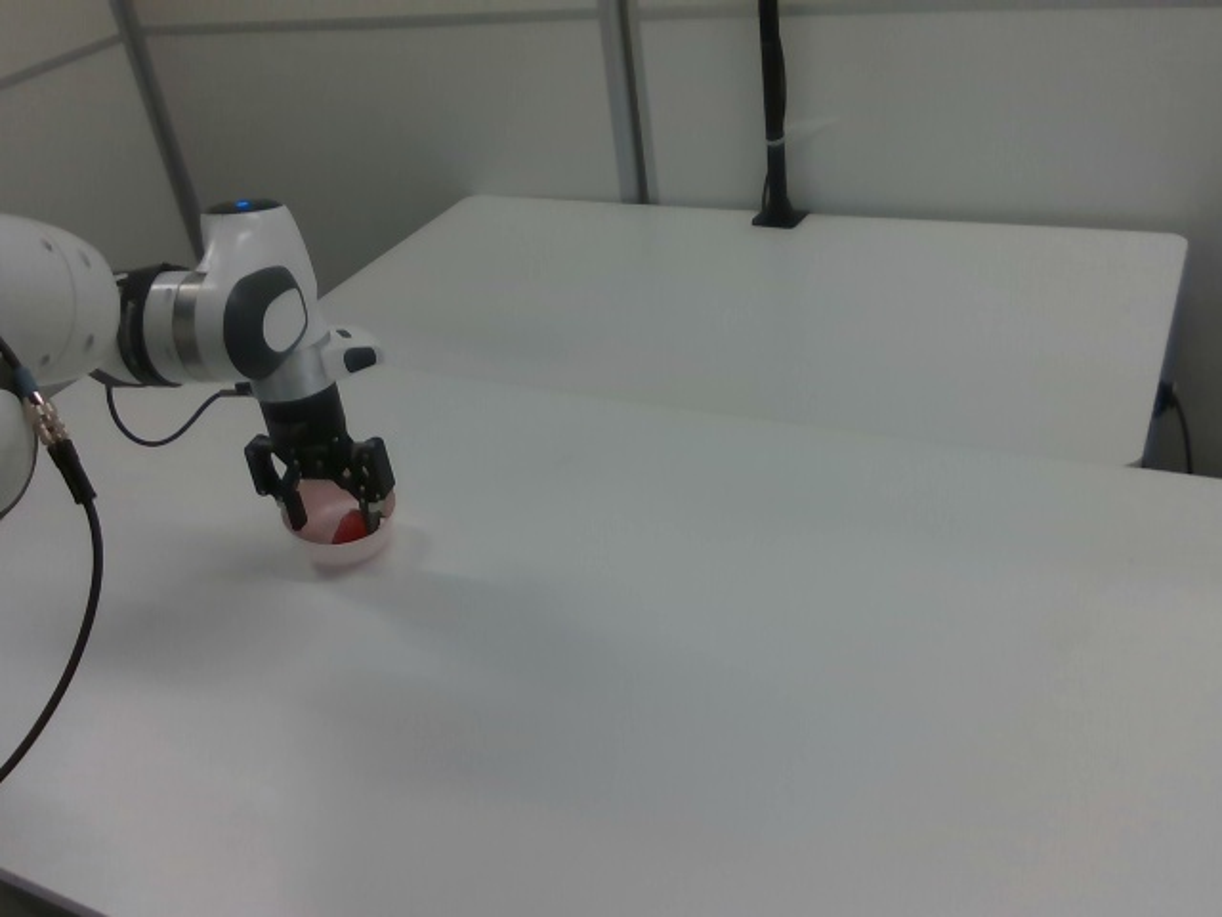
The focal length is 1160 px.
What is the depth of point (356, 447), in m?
1.146
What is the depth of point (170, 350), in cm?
96.5
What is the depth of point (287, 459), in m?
1.166
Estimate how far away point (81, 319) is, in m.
0.740
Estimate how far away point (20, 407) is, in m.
0.622
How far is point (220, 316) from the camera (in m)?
0.950
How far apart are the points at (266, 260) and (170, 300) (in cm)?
8.9
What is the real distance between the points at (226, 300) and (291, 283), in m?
0.073
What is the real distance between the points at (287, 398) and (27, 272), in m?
0.397
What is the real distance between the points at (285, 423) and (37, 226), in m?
0.392
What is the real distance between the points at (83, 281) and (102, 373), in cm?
26.8
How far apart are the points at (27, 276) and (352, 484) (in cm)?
49.2
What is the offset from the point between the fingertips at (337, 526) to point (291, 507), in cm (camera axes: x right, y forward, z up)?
-4.4, -1.3, 2.1
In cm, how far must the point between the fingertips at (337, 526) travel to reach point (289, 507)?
5.2
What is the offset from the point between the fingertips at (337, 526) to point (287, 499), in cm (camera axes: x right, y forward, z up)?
-4.8, -1.3, 2.8
